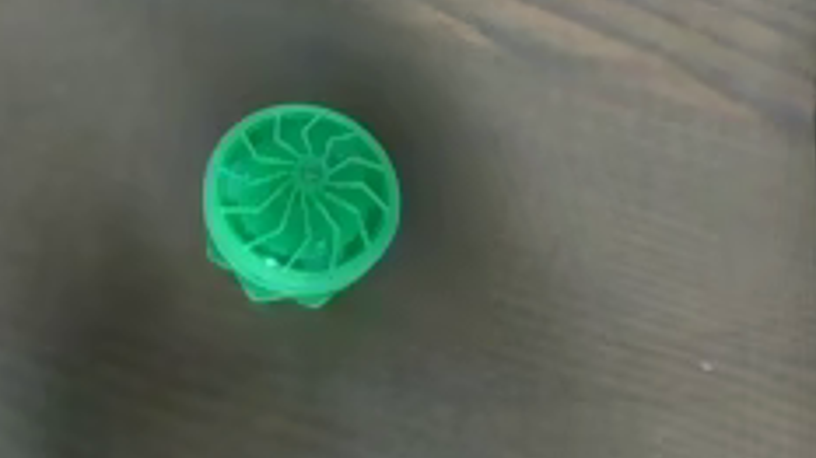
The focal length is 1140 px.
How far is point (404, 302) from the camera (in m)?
0.314
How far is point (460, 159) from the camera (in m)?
0.337
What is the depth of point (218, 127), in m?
0.331
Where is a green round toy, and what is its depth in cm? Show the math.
Position in the image: (306, 190)
Edge pixels: (301, 106), (301, 302)
Size in the image = 302 − 106 = 196 px
Actual size ≈ 5.2 cm
Depth = focal length × actual size ÷ size in the image = 1140 × 5.2 ÷ 196 = 30.2 cm
